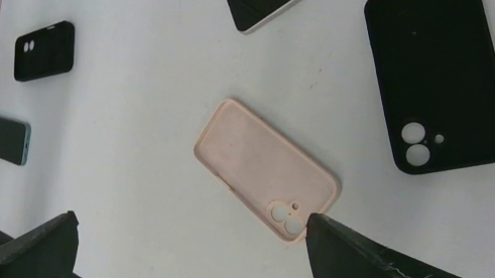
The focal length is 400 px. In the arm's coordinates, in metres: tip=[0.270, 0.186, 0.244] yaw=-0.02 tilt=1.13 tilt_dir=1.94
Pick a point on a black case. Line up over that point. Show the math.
Black case: pixel (438, 72)
Where the gripper would land: (364, 216)
Gap right in the picture ≈ 0.061 m
Gap up in the picture ≈ 0.108 m
Picture right, in the arm's axes = (cos(yaw), sin(yaw)) = (cos(-0.02), sin(-0.02)) = (1.000, -0.020)
Picture up, in the arm's axes = (-sin(yaw), cos(yaw)) = (0.020, 1.000)
Move = gap right × picture right + gap up × picture up = 0.061 × (1.000, -0.020) + 0.108 × (0.020, 1.000) = (0.063, 0.107) m
Target = tip + move = (0.270, 0.186) + (0.063, 0.107) = (0.333, 0.293) m
Distance to move = √(0.063² + 0.107²) = 0.124 m
Lined up before moving (within 0.02 m)? 0.124 ≥ 0.02, so no
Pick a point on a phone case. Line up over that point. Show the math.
Phone case: pixel (272, 176)
Where the gripper would land: (364, 216)
Gap right in the picture ≈ -0.081 m
Gap up in the picture ≈ 0.038 m
Picture right, in the arm's axes = (cos(yaw), sin(yaw)) = (cos(-0.02), sin(-0.02)) = (1.000, -0.020)
Picture up, in the arm's axes = (-sin(yaw), cos(yaw)) = (0.020, 1.000)
Move = gap right × picture right + gap up × picture up = -0.081 × (1.000, -0.020) + 0.038 × (0.020, 1.000) = (-0.080, 0.040) m
Target = tip + move = (0.270, 0.186) + (-0.080, 0.040) = (0.190, 0.226) m
Distance to move = √((-0.080)² + 0.040²) = 0.089 m
Lined up before moving (within 0.02 m)? 0.089 ≥ 0.02, so no
